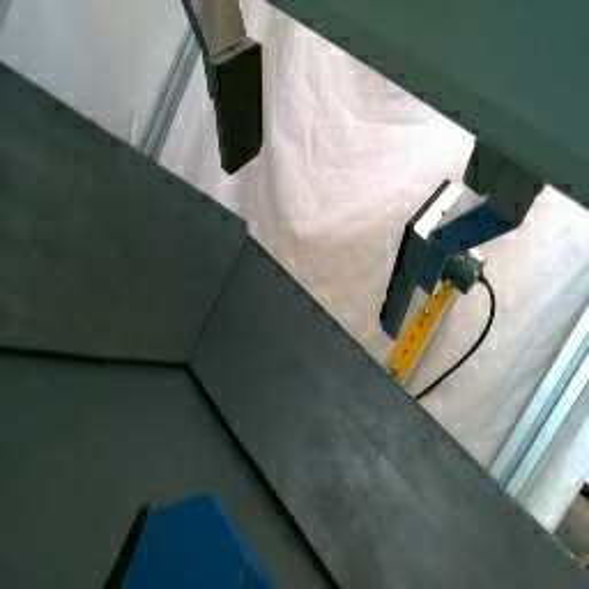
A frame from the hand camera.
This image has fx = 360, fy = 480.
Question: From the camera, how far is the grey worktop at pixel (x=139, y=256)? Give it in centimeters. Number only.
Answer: 45.1

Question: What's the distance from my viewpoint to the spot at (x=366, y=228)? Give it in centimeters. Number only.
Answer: 62.5

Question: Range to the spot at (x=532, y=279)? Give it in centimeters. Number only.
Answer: 51.4

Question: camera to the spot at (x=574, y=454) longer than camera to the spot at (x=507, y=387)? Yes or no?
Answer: no

